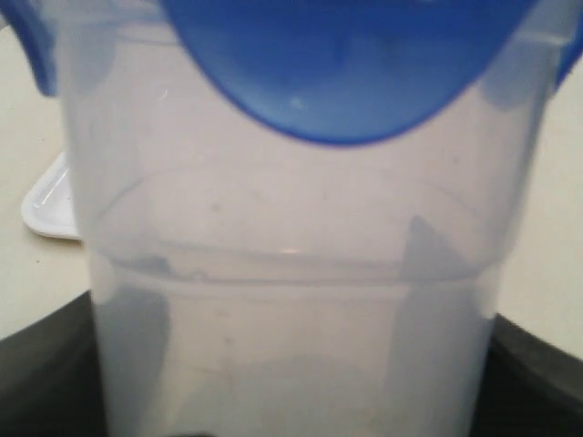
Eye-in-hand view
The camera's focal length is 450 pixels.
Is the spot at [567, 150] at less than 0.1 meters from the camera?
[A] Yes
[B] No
B

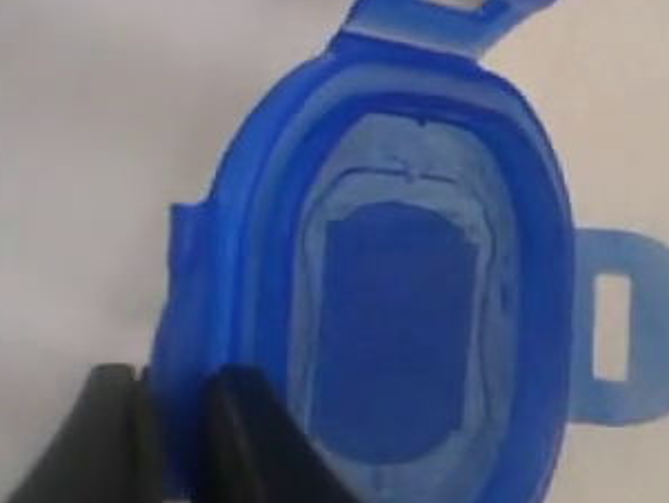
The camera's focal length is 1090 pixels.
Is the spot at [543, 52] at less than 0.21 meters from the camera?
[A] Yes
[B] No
B

